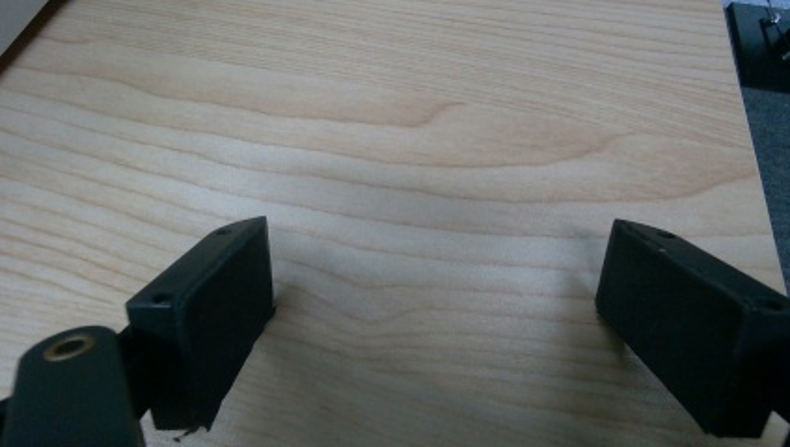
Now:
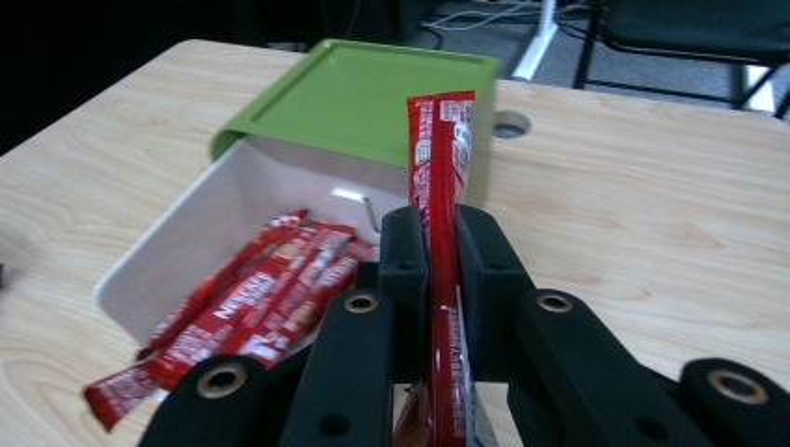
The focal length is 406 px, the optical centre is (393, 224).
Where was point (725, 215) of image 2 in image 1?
out of view
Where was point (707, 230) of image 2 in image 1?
out of view
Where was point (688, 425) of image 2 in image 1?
on the gripper
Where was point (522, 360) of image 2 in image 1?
on the gripper
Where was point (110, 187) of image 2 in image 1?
out of view
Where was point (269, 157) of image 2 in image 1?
out of view
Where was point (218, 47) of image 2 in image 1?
out of view
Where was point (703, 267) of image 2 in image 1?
out of view
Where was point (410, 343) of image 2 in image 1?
on the gripper
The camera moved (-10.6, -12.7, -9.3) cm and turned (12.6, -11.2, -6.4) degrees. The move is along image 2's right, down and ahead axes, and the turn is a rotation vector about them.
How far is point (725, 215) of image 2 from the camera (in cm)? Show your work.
In image 1: out of view, so can't triangulate
Depth ≈ 31.8 cm
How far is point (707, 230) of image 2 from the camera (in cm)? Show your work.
In image 1: out of view, so can't triangulate
Depth ≈ 31.1 cm
